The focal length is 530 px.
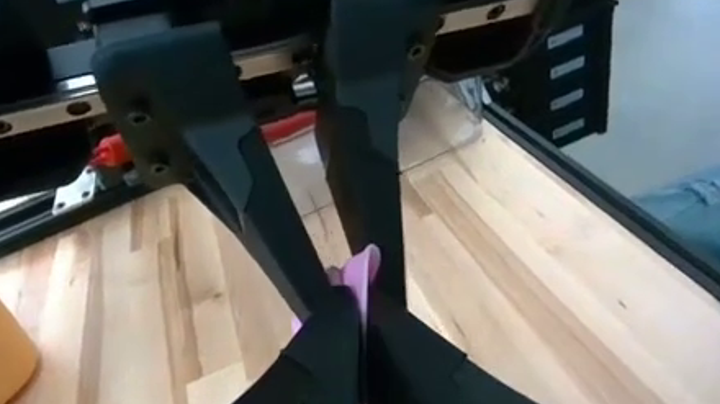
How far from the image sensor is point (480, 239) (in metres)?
0.399

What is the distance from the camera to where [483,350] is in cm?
32.7

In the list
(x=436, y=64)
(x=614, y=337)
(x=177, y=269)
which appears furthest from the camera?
(x=177, y=269)

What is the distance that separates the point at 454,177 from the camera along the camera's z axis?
46.1 centimetres

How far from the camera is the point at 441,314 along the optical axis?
1.164ft

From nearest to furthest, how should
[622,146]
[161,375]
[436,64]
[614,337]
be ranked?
[436,64] → [614,337] → [161,375] → [622,146]

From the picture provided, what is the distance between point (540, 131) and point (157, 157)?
2.107 feet

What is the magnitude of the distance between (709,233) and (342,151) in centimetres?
53.6

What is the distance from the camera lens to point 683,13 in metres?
2.182

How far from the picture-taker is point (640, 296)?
13.01 inches

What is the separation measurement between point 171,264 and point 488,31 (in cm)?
37.5

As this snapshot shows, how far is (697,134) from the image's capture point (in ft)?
5.368

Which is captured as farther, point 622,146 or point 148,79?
point 622,146

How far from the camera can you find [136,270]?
473mm

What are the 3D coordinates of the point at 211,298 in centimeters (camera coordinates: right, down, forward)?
(-12.1, 7.9, 42.1)

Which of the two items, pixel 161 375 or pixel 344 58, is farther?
pixel 161 375

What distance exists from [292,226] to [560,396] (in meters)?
0.240

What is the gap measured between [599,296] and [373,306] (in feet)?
0.928

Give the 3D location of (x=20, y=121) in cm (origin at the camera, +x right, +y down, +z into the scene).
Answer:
(-8.7, -2.1, 12.7)

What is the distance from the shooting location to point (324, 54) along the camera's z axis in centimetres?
13.2

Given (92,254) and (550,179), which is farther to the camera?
(92,254)

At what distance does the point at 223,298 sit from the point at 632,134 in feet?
5.318

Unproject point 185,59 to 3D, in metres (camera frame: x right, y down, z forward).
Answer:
(-0.039, -0.031, 0.114)
